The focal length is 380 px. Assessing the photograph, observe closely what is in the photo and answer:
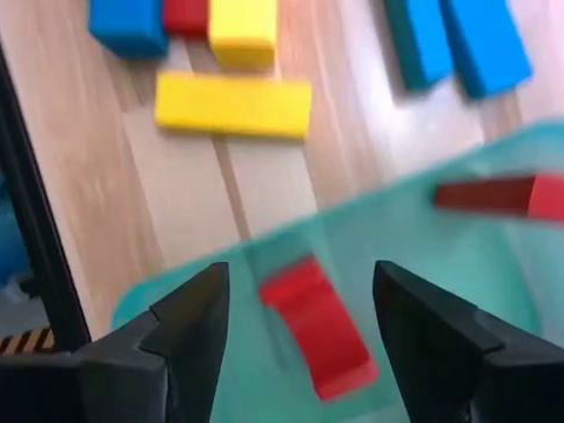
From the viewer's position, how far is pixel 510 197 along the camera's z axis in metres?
0.130

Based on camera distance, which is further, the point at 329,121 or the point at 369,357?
the point at 329,121

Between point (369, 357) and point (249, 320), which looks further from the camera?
point (249, 320)

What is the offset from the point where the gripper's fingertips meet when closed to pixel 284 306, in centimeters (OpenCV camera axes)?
(-0.4, 2.2, 5.6)

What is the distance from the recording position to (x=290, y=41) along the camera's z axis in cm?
19.3

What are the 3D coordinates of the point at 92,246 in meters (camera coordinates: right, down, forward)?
(-0.103, 0.019, 0.202)

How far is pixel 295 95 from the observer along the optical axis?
180 mm

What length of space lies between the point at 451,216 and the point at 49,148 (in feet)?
0.704

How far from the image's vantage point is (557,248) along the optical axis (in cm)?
19.8

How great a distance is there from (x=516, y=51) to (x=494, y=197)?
0.278ft

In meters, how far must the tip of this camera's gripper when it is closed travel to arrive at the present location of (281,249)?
0.091

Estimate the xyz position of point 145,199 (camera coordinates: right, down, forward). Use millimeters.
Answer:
(-73, -7, 200)

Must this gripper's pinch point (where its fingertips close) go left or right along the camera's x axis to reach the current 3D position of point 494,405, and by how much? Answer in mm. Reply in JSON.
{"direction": "right", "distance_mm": 27}

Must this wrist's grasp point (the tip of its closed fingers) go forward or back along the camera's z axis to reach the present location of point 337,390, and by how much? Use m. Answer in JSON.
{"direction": "forward", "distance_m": 0.052}

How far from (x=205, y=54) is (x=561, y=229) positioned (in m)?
0.201

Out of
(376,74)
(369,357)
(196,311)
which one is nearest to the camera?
(196,311)

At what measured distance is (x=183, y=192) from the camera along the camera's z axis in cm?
19.9

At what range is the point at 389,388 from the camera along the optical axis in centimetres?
20.5

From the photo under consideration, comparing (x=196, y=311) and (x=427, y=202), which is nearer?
(x=196, y=311)

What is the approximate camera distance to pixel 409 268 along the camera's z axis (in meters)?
0.200

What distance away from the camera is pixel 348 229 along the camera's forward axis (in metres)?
0.199

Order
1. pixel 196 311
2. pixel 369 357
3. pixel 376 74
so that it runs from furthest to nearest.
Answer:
pixel 376 74
pixel 369 357
pixel 196 311

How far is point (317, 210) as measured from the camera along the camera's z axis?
0.198 metres

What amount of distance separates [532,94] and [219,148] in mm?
159

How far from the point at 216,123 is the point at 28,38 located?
115mm

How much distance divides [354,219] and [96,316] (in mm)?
150

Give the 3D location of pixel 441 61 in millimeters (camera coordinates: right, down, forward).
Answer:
(70, -66, 170)
